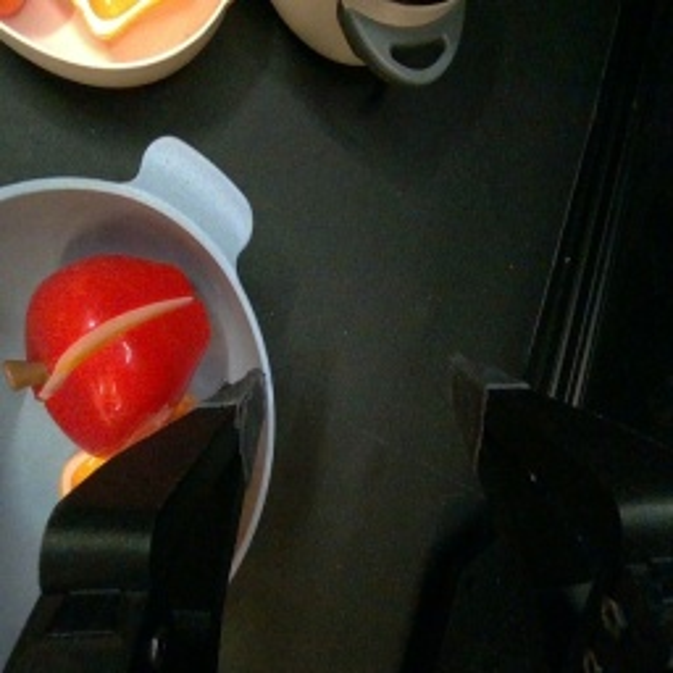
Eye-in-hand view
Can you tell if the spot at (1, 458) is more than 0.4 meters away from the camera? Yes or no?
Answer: No
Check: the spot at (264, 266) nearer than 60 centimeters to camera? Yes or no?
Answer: Yes
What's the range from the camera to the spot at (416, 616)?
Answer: The spot at (416, 616) sits about 26.9 centimeters away.
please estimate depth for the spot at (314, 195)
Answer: Somewhere near 25.1 centimeters.
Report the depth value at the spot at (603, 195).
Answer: Estimated at 32.3 centimeters.
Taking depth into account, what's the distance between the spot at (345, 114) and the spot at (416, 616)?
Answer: 24.7 centimeters or so.
